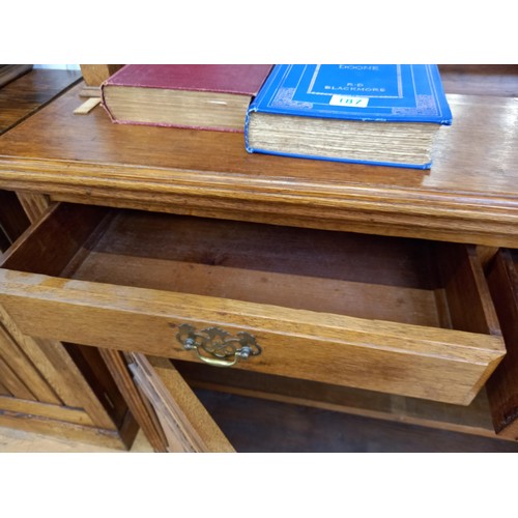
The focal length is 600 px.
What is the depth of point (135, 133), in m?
0.601
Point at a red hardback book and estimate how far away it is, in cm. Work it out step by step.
Pixel: (184, 93)
Endpoints: (102, 97), (257, 91)
Apparent size = sqrt((257 - 102)^2 + (97 - 91)^2) = 155 px
Actual size ≈ 15.4 cm
Distance from the camera = focal length * actual size / apparent size = 600 * 15.4 / 155 = 59.6 cm
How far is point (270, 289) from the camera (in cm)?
66.0
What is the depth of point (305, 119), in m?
0.533
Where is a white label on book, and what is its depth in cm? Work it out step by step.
Pixel: (349, 101)
Endpoints: (329, 101), (368, 103)
Apparent size = sqrt((368 - 329)^2 + (103 - 101)^2) = 39 px
Actual size ≈ 3.5 cm
Distance from the camera = focal length * actual size / apparent size = 600 * 3.5 / 39 = 53.8 cm
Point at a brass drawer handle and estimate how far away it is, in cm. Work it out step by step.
Pixel: (218, 345)
Endpoints: (176, 337), (260, 352)
Apparent size = sqrt((260 - 176)^2 + (352 - 337)^2) = 85 px
Actual size ≈ 8.0 cm
Distance from the camera = focal length * actual size / apparent size = 600 * 8.0 / 85 = 56.5 cm
